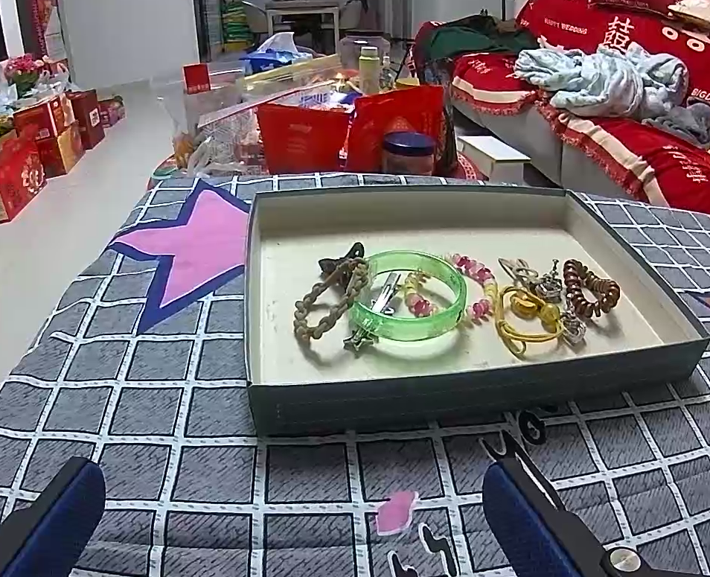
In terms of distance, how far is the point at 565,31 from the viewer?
7.044 ft

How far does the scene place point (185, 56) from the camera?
4.036 m

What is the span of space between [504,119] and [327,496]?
200.3cm

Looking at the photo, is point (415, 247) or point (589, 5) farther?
point (589, 5)

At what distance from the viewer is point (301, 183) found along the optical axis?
1.498 feet

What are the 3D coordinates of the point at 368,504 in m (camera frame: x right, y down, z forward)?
(0.008, 0.093, 0.185)

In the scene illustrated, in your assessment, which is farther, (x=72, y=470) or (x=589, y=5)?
(x=589, y=5)

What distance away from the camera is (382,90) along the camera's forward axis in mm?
1123

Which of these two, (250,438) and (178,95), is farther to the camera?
(178,95)

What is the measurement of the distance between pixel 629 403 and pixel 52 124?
2590mm

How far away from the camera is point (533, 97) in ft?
5.224

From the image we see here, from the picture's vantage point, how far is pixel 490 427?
223mm

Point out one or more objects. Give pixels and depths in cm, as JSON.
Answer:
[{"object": "tabletop", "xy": [155, 417], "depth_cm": 21.7}]

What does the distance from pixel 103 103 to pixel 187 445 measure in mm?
3325

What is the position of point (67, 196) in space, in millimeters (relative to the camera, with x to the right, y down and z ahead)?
(-1338, -471, 1840)

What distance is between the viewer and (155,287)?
1.015 ft

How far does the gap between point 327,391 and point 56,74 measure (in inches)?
114.50

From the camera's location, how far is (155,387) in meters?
0.233
